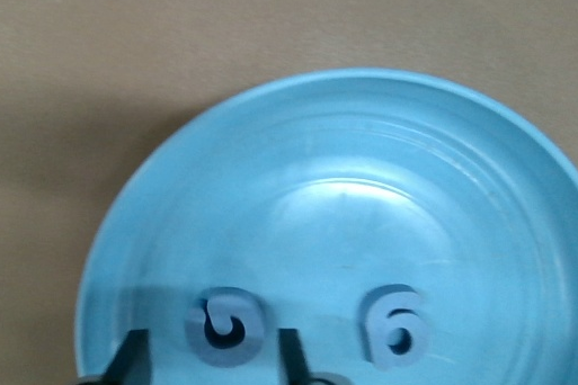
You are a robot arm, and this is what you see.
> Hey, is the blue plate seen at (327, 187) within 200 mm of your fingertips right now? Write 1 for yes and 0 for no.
1
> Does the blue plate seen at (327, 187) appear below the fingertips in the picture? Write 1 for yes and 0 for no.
0
